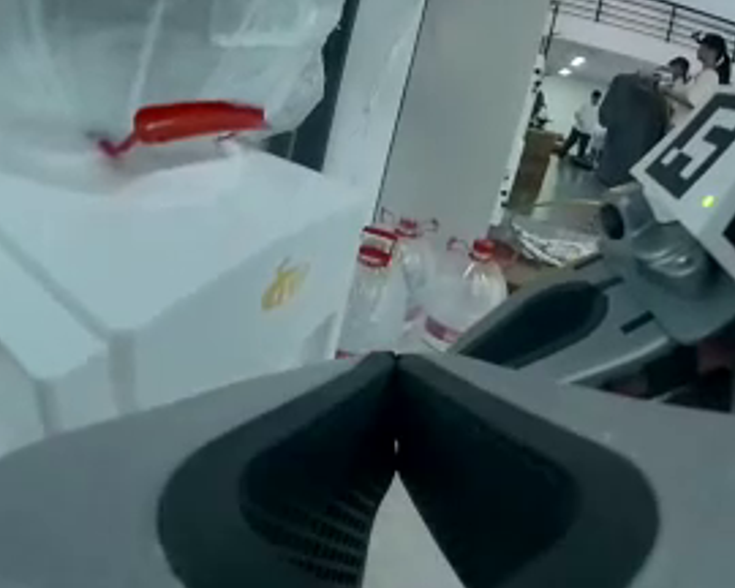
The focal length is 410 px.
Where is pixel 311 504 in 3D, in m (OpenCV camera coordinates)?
(-0.011, 0.043, 0.085)

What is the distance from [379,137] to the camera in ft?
4.621

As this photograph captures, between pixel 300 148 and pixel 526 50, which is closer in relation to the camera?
pixel 526 50

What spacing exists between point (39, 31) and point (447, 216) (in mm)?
1408

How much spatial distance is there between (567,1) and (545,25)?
6.317 m

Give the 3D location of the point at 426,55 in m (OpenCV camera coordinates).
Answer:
(0.202, -0.812, 1.240)

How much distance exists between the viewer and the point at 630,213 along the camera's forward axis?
0.523 ft

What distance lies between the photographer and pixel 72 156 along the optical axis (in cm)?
20.0

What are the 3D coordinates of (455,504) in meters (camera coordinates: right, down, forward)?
(0.019, 0.049, 0.094)

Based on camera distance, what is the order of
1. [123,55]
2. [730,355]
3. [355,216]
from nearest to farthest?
[730,355]
[123,55]
[355,216]

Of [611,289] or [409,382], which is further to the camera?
[611,289]

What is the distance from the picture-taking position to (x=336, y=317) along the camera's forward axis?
0.413m

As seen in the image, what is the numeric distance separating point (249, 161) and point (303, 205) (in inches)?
2.71

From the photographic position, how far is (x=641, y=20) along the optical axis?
4976 mm

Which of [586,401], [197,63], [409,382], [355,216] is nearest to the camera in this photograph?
[586,401]

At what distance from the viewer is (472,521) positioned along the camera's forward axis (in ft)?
0.291

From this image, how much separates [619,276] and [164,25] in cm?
24.6

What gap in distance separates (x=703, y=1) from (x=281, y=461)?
830.2 centimetres

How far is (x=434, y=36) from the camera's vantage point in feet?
3.944

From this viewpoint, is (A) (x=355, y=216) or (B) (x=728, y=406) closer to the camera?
(B) (x=728, y=406)

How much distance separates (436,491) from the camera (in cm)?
10.2

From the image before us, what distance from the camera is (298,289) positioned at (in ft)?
0.921

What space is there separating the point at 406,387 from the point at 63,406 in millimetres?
117
